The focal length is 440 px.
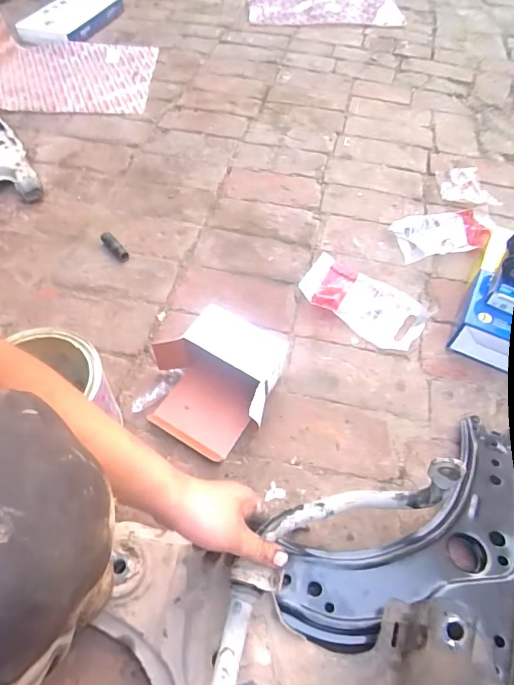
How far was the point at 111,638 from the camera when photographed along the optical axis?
1.703 ft

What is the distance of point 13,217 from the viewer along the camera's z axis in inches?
38.35

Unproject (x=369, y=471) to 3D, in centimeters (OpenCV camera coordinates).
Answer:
(16.6, 19.1, 65.7)

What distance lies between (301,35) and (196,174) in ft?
2.63

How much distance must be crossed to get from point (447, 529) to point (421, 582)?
0.08m

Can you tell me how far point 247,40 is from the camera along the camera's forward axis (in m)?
1.46

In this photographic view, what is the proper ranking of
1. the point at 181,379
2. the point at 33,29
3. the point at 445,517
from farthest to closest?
1. the point at 33,29
2. the point at 181,379
3. the point at 445,517

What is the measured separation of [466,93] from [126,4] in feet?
4.21

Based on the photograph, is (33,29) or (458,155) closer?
(458,155)

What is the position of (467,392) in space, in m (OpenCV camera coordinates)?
(0.345, 0.082, 0.728)

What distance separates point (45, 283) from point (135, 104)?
673 millimetres

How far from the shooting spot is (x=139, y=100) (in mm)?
1238

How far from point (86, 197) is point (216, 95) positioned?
524 mm

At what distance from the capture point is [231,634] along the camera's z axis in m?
0.42

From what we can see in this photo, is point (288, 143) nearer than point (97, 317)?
No

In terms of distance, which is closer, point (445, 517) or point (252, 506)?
point (252, 506)

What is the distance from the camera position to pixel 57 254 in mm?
902

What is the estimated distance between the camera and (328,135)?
3.728 ft

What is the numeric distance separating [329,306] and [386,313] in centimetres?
10.4

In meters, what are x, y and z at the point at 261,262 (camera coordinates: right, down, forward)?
(0.008, -0.160, 0.886)

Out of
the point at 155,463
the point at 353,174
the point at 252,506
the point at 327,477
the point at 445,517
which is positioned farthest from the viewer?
the point at 353,174

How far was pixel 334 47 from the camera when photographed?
1.40 metres

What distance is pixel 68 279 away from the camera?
0.86m
